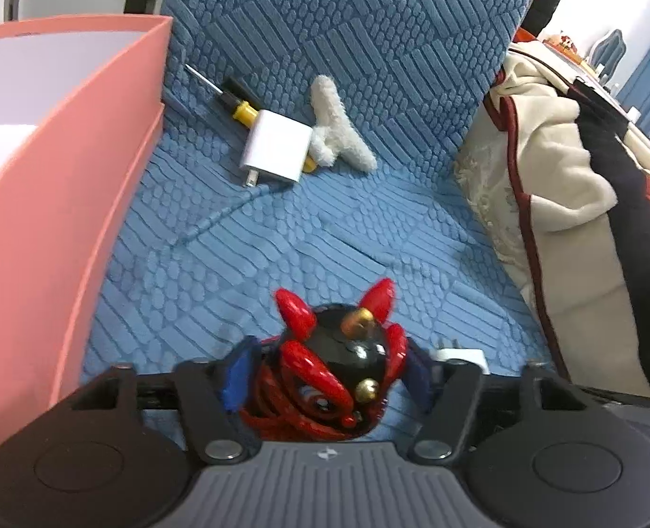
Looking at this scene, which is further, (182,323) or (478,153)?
(478,153)

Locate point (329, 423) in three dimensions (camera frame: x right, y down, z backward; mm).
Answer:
(2, 60, -124)

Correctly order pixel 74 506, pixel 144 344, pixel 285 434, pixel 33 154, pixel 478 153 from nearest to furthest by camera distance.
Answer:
1. pixel 74 506
2. pixel 33 154
3. pixel 285 434
4. pixel 144 344
5. pixel 478 153

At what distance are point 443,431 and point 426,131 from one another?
1.219 feet

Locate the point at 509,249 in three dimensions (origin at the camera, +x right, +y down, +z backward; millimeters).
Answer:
(196, -15, -343)

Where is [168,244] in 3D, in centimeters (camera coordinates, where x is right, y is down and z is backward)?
(-10.8, -1.4, -22.8)

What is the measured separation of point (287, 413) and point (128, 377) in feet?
0.208

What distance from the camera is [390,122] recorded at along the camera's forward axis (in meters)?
0.361

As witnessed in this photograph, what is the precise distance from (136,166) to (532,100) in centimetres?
38.6

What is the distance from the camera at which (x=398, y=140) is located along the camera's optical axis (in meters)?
0.376

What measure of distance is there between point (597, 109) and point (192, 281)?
1.504ft

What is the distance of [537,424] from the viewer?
0.199 ft

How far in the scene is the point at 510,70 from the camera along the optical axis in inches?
12.93

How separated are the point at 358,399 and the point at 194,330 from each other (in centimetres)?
11.6

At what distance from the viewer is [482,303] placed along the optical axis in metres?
0.292

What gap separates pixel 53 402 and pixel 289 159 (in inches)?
9.80

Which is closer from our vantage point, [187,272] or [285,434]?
[285,434]

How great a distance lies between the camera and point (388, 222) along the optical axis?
328 millimetres

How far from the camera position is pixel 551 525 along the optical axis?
3.5 centimetres

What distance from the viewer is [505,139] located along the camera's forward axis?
1.107 ft

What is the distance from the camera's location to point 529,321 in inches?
11.76

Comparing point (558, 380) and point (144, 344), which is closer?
point (558, 380)

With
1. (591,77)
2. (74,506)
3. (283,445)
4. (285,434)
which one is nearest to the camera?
(74,506)
